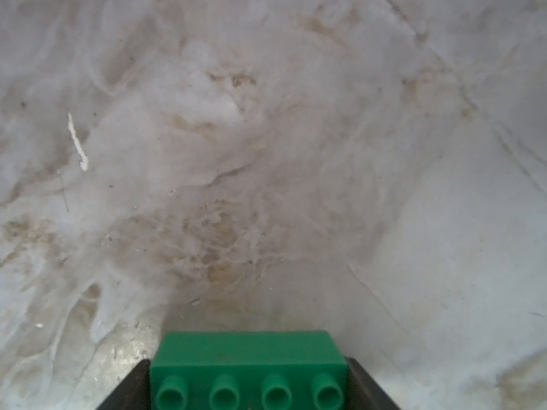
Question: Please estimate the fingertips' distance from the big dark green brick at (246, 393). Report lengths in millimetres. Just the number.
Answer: 11

